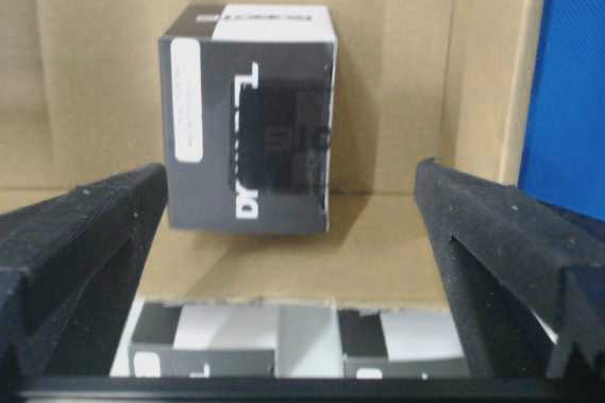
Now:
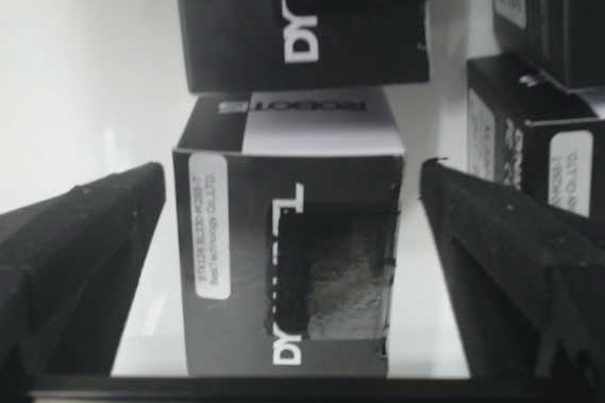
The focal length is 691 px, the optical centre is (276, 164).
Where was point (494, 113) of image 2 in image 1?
out of view
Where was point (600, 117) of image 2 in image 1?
out of view
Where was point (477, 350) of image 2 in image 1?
on the gripper
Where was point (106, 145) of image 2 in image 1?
out of view
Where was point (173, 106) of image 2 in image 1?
out of view
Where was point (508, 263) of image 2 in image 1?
on the gripper
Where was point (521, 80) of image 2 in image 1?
out of view
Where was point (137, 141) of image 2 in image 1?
out of view
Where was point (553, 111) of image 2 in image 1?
out of view
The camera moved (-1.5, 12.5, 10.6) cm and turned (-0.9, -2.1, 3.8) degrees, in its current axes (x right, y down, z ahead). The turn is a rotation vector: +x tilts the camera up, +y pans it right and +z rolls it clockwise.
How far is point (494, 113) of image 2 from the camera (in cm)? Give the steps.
Match in image 1: out of view, so can't triangulate
Depth ≈ 16.2 cm
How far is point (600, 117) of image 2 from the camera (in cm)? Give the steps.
Match in image 1: out of view, so can't triangulate
Depth ≈ 13.7 cm
